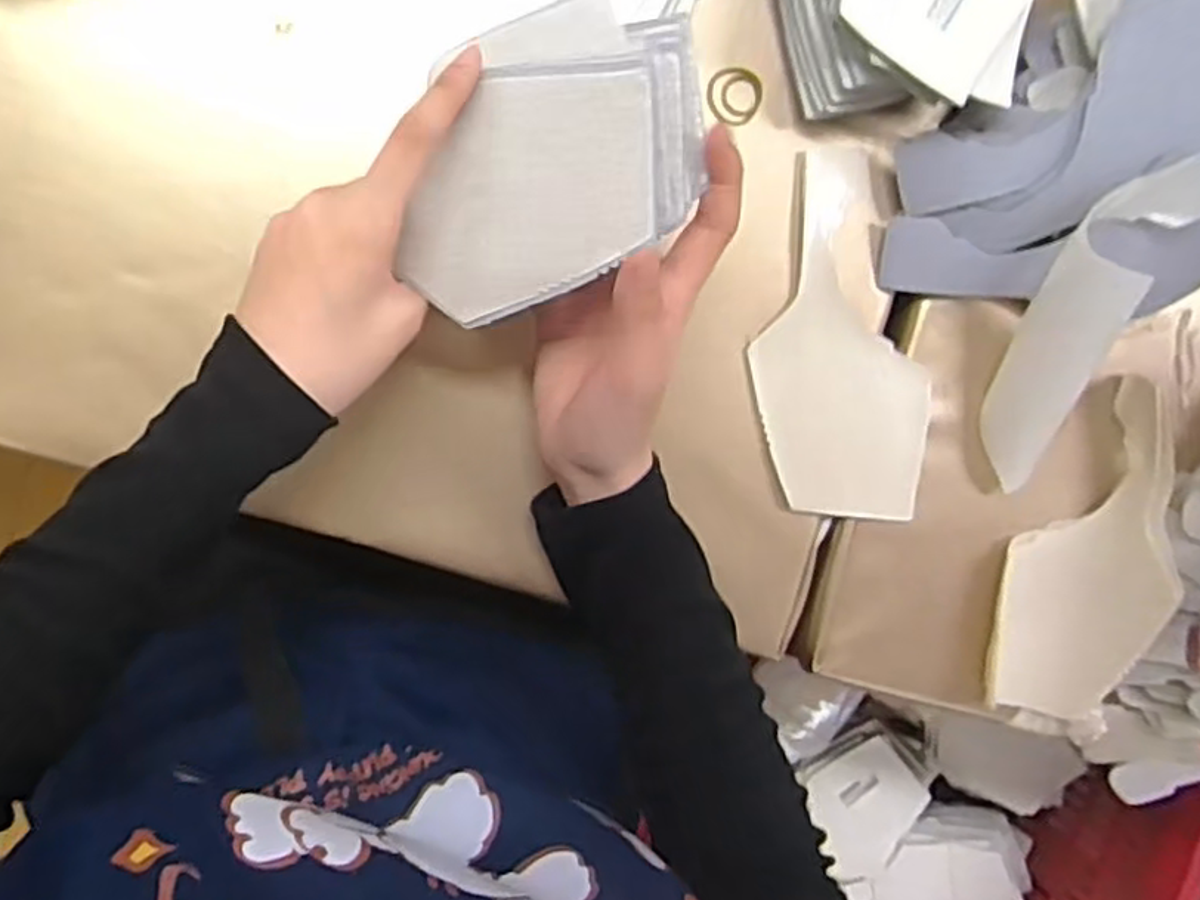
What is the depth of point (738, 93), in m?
0.444
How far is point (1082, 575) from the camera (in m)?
0.435
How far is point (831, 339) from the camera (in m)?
0.454
